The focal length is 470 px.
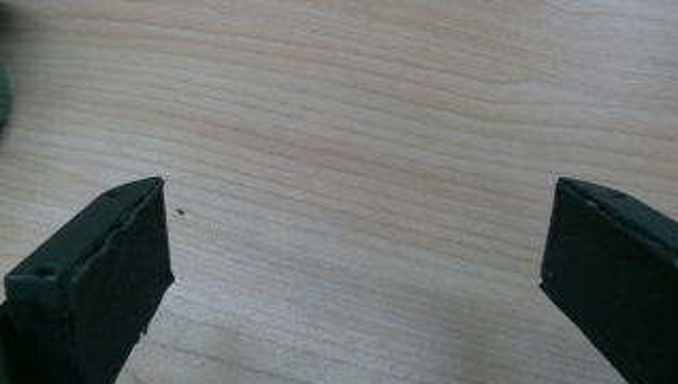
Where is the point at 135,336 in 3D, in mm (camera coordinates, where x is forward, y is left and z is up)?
(82, 36, -26)

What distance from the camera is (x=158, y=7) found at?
190 millimetres

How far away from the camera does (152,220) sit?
0.09 m

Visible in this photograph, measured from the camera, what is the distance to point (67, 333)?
61mm

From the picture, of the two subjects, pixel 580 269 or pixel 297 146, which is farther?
pixel 297 146

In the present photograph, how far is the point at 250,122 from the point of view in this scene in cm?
15.7

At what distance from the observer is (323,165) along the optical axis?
5.83 inches

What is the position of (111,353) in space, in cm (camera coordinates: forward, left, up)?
(7.3, 3.6, -2.6)

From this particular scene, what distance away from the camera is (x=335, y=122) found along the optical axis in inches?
6.21

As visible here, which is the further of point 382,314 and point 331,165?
point 331,165

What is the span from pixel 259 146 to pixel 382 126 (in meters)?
0.04

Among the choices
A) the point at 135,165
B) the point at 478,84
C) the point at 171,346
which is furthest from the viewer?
the point at 478,84

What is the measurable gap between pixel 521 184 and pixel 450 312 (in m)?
0.05

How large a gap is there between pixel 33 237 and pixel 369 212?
0.329 feet

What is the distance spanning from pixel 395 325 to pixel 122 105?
119mm

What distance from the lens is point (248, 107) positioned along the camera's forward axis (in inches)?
6.33

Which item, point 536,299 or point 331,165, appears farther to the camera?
point 331,165

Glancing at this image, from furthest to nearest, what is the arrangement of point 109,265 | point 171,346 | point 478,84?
point 478,84 > point 171,346 > point 109,265

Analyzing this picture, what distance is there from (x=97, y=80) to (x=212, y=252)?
0.290 ft

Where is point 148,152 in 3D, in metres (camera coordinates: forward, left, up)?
(0.150, 0.063, 0.013)

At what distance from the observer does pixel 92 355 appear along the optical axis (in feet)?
0.22

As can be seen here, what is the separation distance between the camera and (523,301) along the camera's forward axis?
12.6 cm

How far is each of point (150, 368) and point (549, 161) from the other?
130 millimetres
